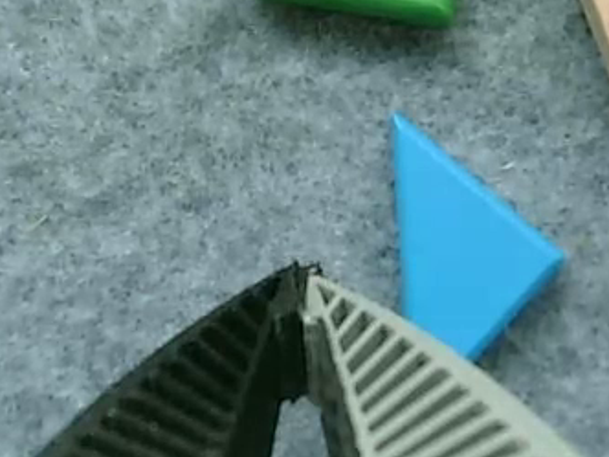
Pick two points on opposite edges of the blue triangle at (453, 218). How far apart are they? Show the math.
Physical size ≈ 1.9 cm
Endpoints: (402, 279), (483, 184)
Apparent size = sqrt((483 - 402)^2 + (279 - 184)^2) = 125 px
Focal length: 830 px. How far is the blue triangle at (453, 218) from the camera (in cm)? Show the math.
Depth = focal length * physical size / apparent size = 830 * 1.9 / 125 = 12.6 cm
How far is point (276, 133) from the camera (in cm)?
14.2
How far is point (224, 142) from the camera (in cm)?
14.3
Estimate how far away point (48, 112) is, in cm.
14.9
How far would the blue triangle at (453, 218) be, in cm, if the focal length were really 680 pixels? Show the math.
Depth = focal length * physical size / apparent size = 680 * 1.9 / 125 = 10.3 cm
